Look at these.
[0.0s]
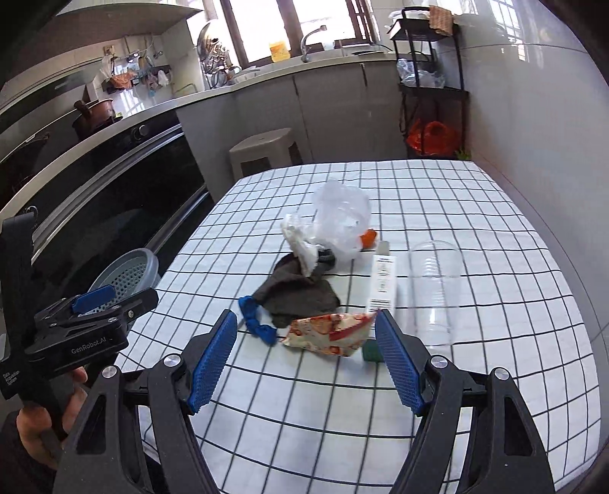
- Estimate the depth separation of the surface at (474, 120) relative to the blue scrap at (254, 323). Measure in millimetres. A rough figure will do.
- about 297 mm
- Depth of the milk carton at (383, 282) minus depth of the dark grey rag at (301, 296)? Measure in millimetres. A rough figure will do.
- about -46 mm
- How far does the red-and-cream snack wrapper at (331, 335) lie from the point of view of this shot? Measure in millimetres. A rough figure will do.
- about 170 mm
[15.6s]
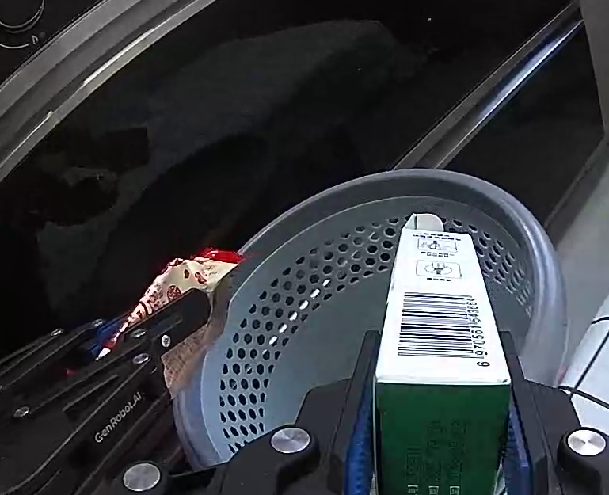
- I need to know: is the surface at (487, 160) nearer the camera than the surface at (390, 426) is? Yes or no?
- no
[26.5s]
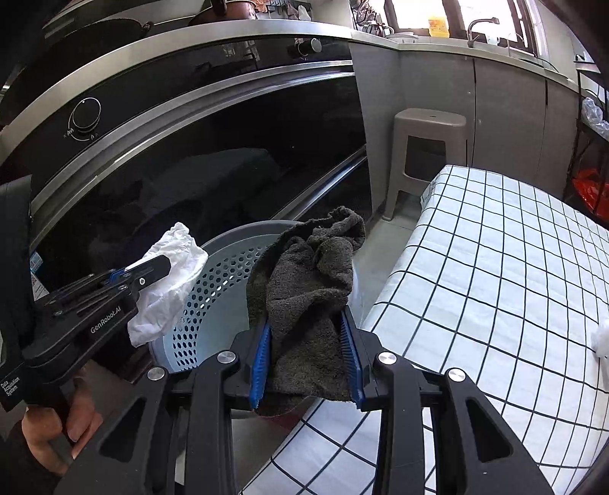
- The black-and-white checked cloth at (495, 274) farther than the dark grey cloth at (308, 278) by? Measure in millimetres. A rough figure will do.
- about 93 mm
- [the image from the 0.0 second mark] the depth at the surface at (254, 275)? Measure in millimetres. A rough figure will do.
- about 338 mm
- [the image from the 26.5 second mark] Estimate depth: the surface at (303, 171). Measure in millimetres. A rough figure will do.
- about 511 mm
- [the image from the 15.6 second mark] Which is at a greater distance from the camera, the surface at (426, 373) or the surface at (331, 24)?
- the surface at (331, 24)
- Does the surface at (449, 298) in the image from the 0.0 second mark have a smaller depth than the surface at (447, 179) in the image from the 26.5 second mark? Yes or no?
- yes
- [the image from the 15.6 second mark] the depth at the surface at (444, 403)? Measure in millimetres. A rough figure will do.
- about 85 mm
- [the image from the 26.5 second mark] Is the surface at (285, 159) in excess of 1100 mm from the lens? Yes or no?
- no
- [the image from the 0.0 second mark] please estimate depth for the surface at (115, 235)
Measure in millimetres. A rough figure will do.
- about 516 mm
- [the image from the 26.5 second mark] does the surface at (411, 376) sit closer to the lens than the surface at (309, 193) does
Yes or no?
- yes
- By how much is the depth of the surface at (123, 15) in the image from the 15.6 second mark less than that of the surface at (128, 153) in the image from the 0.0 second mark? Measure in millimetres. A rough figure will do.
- 206 mm
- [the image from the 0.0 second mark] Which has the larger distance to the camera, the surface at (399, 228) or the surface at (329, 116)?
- the surface at (329, 116)
